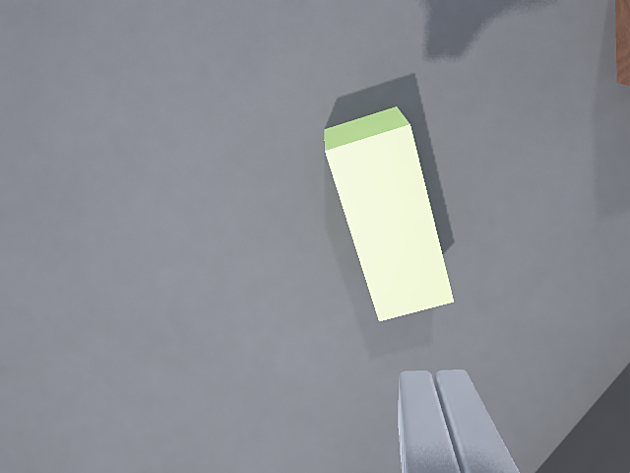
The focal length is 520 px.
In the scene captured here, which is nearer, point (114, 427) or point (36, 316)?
point (36, 316)

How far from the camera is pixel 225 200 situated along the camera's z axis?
0.790ft

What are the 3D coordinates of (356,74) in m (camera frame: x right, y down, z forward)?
(0.018, -0.068, 0.218)

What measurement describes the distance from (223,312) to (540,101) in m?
0.18

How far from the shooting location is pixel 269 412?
0.29 metres

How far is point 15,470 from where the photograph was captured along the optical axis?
0.31 meters

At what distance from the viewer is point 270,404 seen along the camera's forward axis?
28.9 centimetres

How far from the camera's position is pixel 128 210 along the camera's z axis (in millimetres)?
243

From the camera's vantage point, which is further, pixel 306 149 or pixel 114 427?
pixel 114 427

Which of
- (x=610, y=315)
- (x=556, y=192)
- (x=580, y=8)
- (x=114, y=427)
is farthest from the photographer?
(x=114, y=427)

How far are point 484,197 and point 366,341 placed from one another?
95mm

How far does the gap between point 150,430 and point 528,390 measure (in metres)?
0.21

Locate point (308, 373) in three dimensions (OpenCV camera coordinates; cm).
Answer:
(-0.3, 7.4, 28.0)

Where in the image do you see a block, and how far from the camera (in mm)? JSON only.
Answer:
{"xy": [388, 212], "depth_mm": 203}

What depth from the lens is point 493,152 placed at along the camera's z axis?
0.756ft

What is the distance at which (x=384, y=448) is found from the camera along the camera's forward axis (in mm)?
302

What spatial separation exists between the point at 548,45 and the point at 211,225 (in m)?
0.17

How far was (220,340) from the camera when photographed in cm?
27.2
